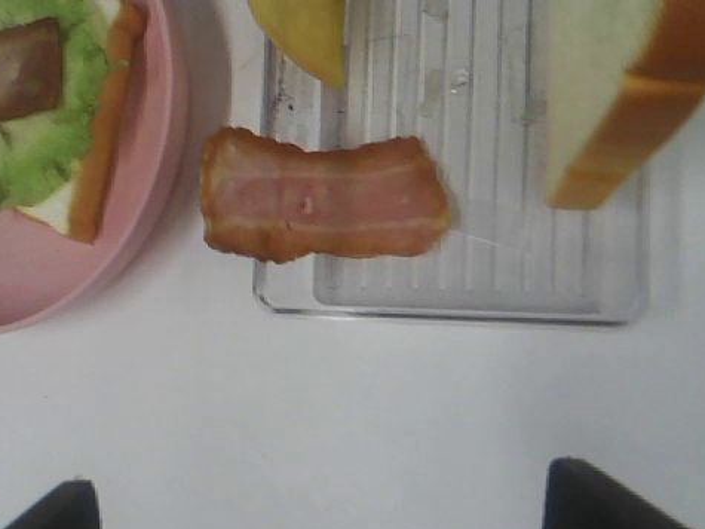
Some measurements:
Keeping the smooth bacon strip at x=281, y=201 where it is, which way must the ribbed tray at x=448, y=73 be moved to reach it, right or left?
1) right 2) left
2

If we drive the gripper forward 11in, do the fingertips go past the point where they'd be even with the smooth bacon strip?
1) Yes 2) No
1

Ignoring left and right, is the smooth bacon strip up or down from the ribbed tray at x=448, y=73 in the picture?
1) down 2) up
1

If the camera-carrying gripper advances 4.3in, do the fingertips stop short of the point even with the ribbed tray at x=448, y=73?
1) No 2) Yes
2

